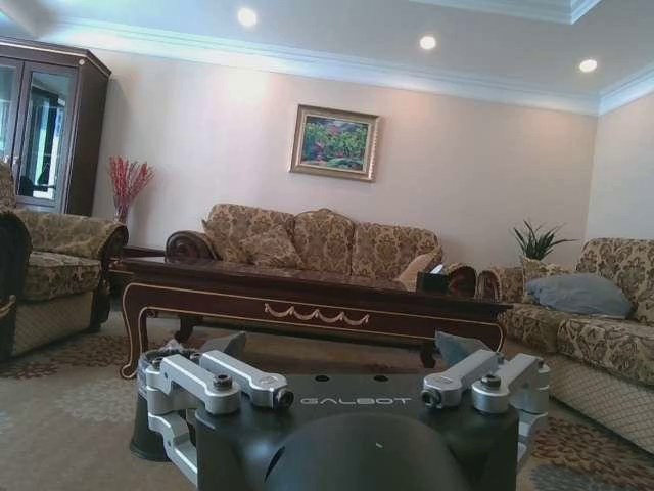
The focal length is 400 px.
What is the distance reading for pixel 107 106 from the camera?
12.245ft

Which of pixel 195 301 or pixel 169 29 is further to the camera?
pixel 169 29

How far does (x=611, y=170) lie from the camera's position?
3709 millimetres

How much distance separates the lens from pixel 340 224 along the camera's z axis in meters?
3.569

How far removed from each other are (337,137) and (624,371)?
2941 millimetres

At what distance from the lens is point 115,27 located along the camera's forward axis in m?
3.715

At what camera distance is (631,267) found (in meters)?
2.332

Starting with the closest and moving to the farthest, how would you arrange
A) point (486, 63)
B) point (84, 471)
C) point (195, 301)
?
1. point (84, 471)
2. point (195, 301)
3. point (486, 63)

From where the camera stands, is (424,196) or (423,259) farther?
(424,196)

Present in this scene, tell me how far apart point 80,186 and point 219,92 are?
1510mm

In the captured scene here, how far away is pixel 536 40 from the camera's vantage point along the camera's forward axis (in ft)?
10.411

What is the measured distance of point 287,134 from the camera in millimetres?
3815

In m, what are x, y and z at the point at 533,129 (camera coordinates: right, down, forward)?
(2.095, -1.176, 3.929)

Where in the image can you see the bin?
[149,438]

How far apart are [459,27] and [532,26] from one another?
1.751 feet

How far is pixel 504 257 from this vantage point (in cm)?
388.1

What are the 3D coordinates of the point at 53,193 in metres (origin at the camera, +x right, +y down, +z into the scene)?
(-2.296, -0.465, 3.393)

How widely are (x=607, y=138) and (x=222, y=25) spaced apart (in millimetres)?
3765
